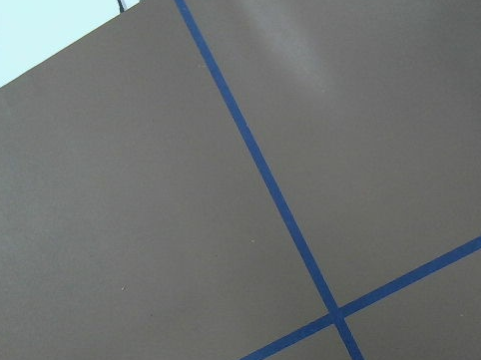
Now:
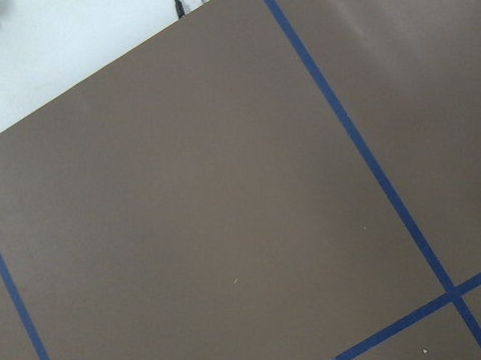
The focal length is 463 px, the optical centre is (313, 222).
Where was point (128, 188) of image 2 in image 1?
[36, 190]
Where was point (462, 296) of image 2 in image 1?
[345, 318]
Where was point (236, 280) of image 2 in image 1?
[126, 287]
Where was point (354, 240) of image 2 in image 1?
[243, 254]
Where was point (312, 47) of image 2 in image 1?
[220, 58]
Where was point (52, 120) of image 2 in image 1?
out of view
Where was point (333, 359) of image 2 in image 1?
out of view
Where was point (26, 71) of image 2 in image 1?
out of view
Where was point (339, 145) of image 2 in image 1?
[237, 156]
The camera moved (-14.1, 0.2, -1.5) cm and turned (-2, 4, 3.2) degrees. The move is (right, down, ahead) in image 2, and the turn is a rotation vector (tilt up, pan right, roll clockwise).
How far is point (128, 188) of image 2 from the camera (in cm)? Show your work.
In image 1: (36, 190)
Lens distortion: small
Corrected for the turn = (36, 190) rotated by (2, -4, -3.2) degrees = (-13, 189)
Shift in x = -13 − 128 = -141 px
Pixels from centre = -13 − 313 = -326 px
Depth = (focal length × move right − pixels from centre × move ahead) ÷ shift = (463 × (-14.1) − (-326) × (-1.5)) ÷ (-141) = (-6528.3 − 489) ÷ (-141) = -7017.3 ÷ (-141) = 49.8 cm
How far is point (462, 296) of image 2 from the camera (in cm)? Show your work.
In image 1: (345, 318)
Lens distortion: small
Corrected for the turn = (345, 318) rotated by (2, -4, -3.2) degrees = (317, 300)
Shift in x = 317 − 462 = -145 px
Pixels from centre = 317 − 313 = 4 px
Depth = (focal length × move right − pixels from centre × move ahead) ÷ shift = (463 × (-14.1) − 4 × (-1.5)) ÷ (-145) = (-6528.3 − (-6)) ÷ (-145) = -6522.3 ÷ (-145) = 45.0 cm
